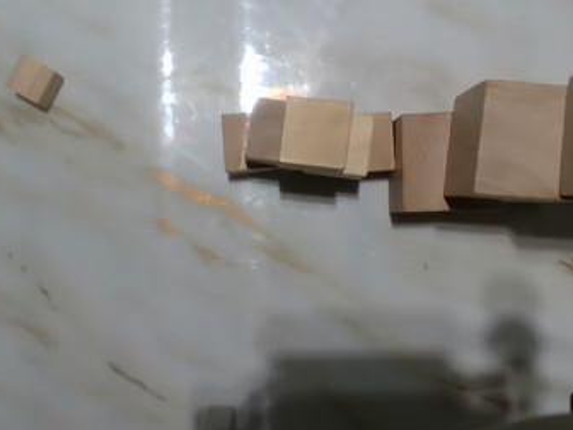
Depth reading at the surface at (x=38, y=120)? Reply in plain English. It's roughly 423 mm from the lens.
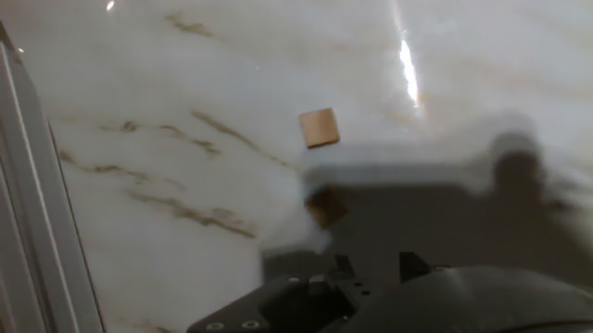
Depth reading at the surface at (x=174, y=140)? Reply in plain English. It's roughly 277 mm from the lens.
